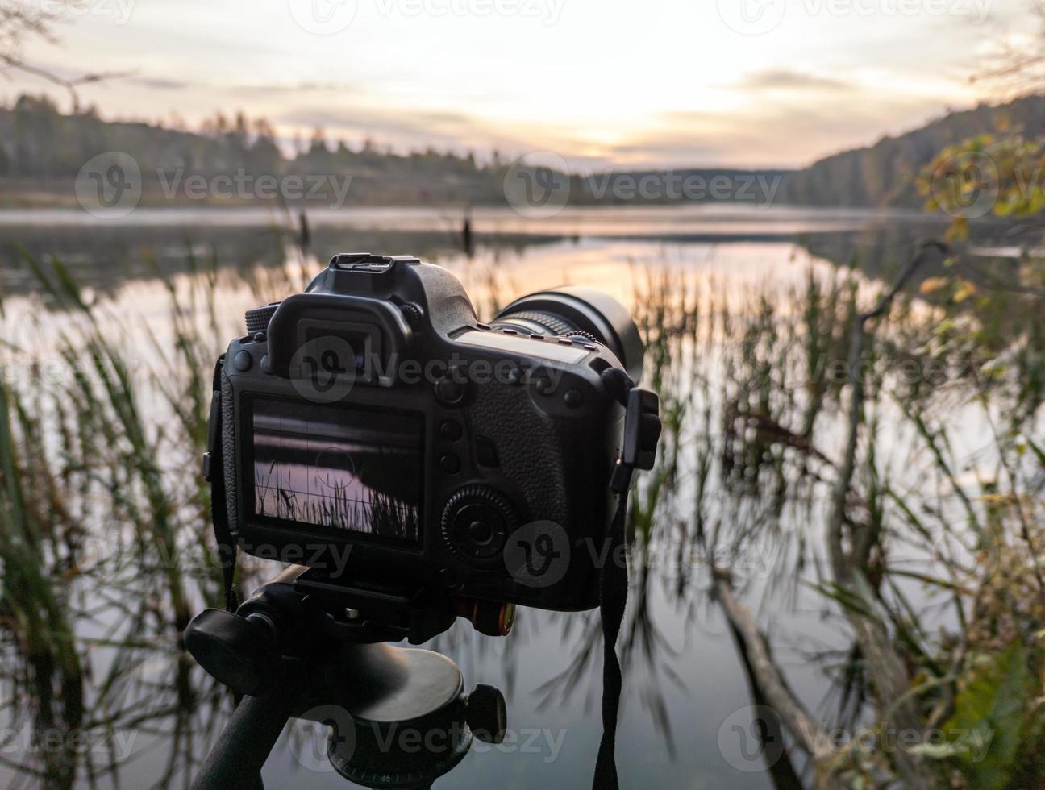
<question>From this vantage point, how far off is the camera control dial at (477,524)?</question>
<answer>313 mm</answer>
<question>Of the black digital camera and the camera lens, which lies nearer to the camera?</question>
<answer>the black digital camera</answer>
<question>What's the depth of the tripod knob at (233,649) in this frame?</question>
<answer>299 mm</answer>
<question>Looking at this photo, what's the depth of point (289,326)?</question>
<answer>320 mm</answer>
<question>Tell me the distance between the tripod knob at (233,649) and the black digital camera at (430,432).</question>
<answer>99 mm</answer>
